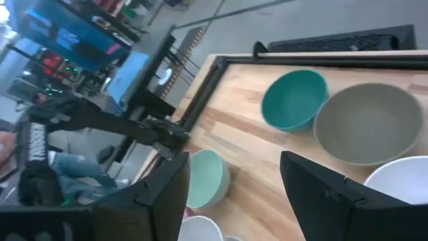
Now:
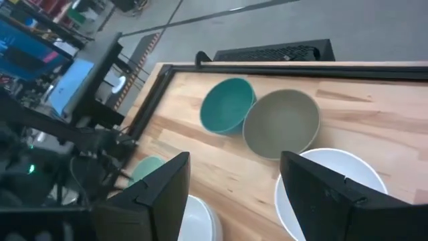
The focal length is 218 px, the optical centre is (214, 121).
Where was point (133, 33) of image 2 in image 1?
[181, 26]
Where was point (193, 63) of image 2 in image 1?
[250, 54]
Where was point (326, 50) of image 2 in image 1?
[406, 38]
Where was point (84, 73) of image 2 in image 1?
[140, 65]
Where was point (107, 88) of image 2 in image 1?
[154, 79]
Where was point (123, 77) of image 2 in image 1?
[169, 70]
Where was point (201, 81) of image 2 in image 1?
[258, 73]
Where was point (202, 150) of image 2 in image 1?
[261, 147]
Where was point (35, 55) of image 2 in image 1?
[99, 48]
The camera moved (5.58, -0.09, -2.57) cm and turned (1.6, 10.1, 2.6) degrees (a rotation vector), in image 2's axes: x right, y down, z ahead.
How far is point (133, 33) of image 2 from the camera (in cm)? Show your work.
Same point in image 1: (181, 26)
Lens distortion: small
Without the rotation = (181, 26) rotated by (-1.6, -10.1, -2.6) degrees = (136, 32)
Disparity in x = 136 − 133 = 3 px, too small to triangulate
Estimated depth ≈ 403.9 cm
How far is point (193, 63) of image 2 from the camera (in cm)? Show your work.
Same point in image 1: (250, 54)
Lens distortion: small
Without the rotation = (250, 54) rotated by (-1.6, -10.1, -2.6) degrees = (208, 61)
Disparity in x = 208 − 193 = 15 px
Pixels from centre = 208 − 214 = -6 px
Depth = (focal length × move right − pixels from centre × move ahead) ÷ disparity = (218 × 5.58 − (-6) × (-2.57)) ÷ 15 = (1216.44 − 15.42) ÷ 15 = 1201.02 ÷ 15 = 80.1 cm
